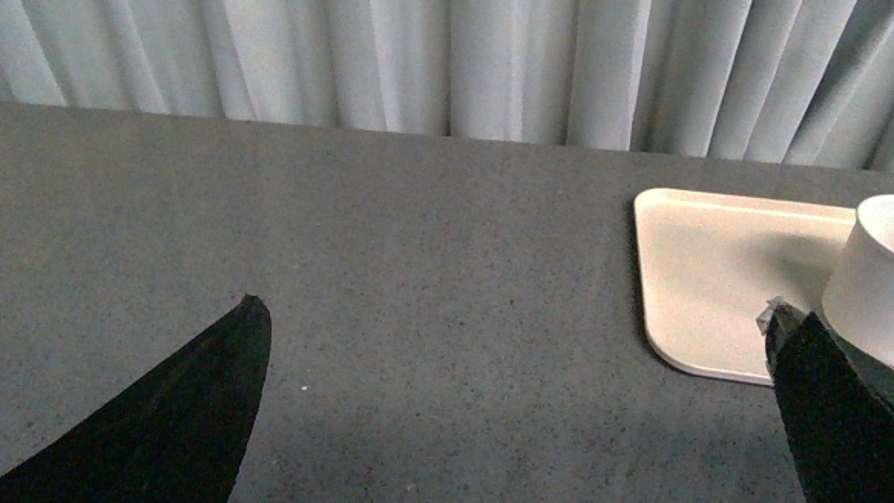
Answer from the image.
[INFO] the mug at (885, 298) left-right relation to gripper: right
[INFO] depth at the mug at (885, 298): 368 mm
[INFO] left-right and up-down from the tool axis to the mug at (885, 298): right: 251 mm, down: 171 mm
